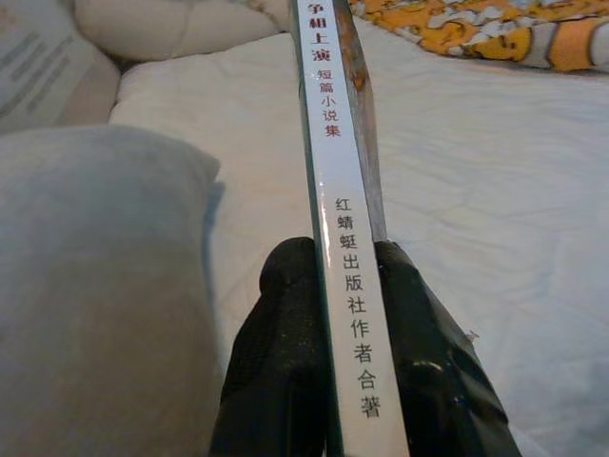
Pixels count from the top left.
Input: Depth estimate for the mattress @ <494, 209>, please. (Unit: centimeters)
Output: It's roughly 46.4 centimetres from the lens.
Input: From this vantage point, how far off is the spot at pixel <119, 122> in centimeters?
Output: Estimated at 81.6 centimetres.
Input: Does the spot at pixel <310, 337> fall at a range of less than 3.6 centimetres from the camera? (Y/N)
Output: N
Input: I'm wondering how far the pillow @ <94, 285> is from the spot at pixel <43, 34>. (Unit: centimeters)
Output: It comes to 73.1 centimetres.
